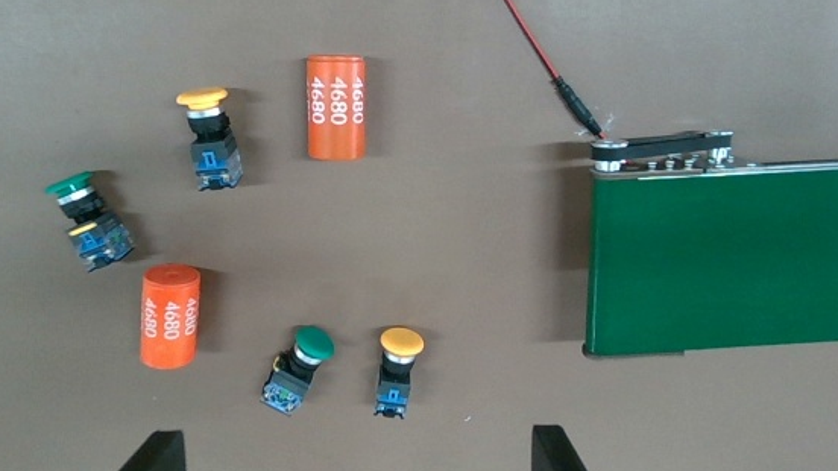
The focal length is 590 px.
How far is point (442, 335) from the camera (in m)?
0.552
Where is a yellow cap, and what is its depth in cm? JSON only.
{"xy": [201, 99], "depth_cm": 44.5}
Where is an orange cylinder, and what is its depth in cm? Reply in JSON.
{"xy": [336, 76], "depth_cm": 44.1}
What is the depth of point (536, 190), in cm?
51.4
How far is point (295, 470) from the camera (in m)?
0.590
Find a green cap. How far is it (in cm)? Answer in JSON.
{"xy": [315, 342], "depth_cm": 52.4}
